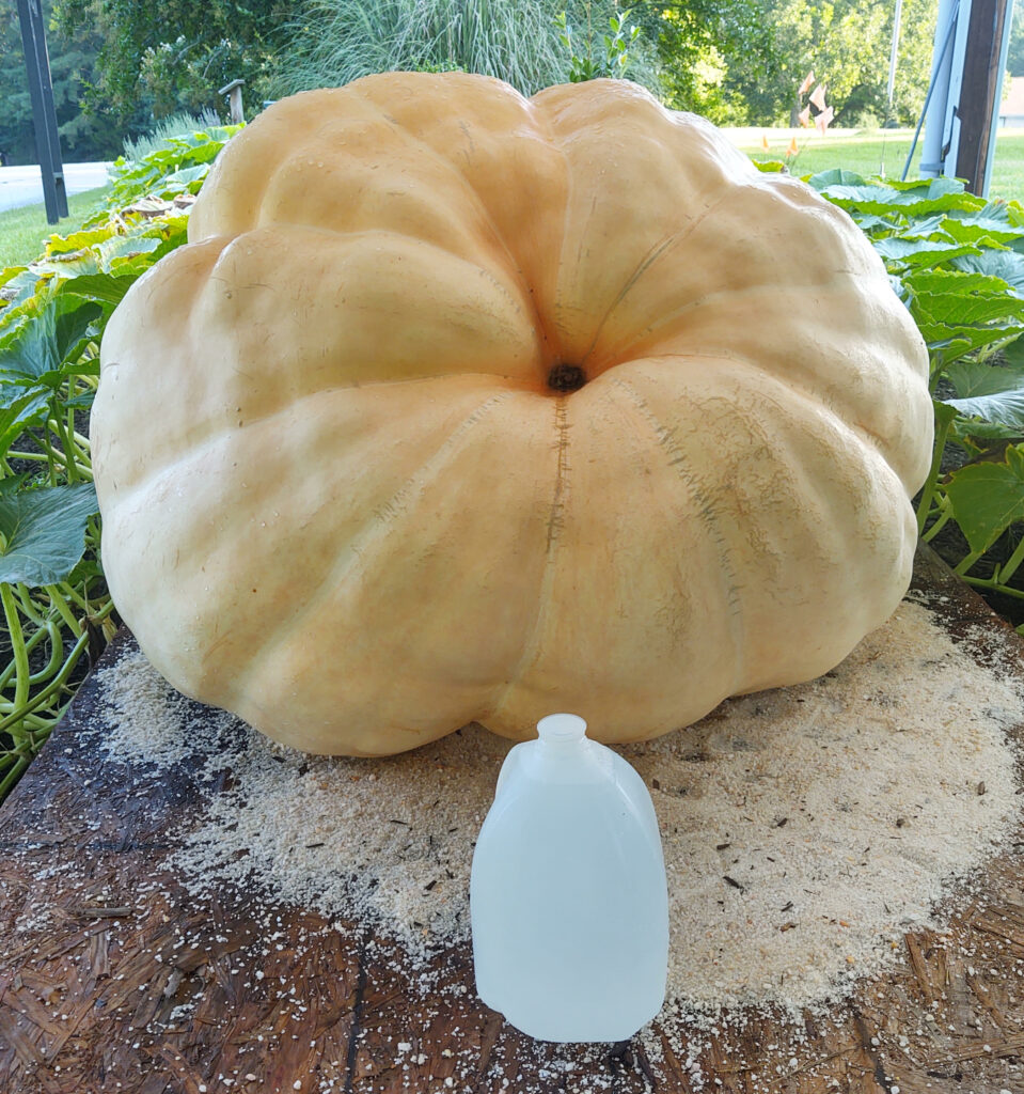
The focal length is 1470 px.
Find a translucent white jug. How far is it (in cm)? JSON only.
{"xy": [570, 892], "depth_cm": 121.4}
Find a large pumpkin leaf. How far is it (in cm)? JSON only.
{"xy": [923, 251], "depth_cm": 206.2}
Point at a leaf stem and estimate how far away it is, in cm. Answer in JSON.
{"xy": [932, 475], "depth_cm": 198.3}
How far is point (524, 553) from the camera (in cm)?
135.9
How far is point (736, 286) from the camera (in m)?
1.451
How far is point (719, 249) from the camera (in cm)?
145.1
